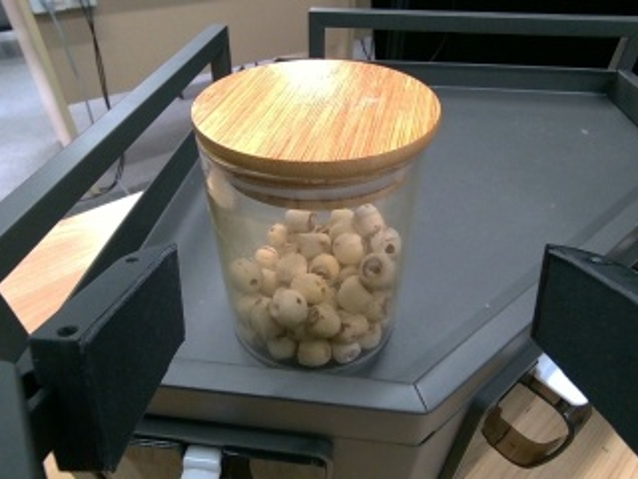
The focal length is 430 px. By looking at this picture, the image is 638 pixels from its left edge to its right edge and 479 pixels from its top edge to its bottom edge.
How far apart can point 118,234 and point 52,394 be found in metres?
0.14

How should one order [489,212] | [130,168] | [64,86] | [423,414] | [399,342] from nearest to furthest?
[423,414]
[399,342]
[489,212]
[64,86]
[130,168]

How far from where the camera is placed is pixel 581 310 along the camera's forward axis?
0.273 ft

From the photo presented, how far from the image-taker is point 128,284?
0.251 ft

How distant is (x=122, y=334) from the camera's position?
0.235 ft

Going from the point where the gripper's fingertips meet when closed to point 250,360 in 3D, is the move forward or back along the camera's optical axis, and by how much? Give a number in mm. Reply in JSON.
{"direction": "forward", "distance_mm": 48}

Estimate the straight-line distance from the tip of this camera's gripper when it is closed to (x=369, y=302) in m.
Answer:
0.03

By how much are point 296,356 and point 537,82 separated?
12.78 inches

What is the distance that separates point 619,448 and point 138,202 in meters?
0.29

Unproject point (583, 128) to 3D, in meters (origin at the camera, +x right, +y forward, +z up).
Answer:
(0.187, 0.305, 0.078)

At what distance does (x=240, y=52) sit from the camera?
151.1 cm

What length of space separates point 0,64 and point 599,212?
10.526 ft

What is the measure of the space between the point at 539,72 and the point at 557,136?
0.09 meters

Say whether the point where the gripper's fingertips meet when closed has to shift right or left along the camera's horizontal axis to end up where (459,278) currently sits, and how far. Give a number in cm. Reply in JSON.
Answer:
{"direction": "right", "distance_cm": 5.3}

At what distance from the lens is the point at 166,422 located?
14.5cm

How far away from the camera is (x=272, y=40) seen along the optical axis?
1556mm

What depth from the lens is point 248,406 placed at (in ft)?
0.43

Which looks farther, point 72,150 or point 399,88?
point 72,150

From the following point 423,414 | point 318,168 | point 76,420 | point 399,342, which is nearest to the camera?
point 76,420

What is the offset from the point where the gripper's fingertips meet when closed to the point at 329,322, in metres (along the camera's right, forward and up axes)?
(-0.006, 0.027, -0.019)

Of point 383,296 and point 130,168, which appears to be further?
point 130,168

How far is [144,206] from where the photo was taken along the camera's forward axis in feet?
0.70

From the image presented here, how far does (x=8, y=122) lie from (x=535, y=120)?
2.29 metres

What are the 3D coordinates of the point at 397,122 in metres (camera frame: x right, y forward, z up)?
(0.020, 0.112, 0.030)

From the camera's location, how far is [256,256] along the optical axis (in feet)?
0.42

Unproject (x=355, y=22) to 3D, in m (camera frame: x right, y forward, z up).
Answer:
(0.028, 0.327, 0.164)

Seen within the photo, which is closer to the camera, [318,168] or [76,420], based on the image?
[76,420]
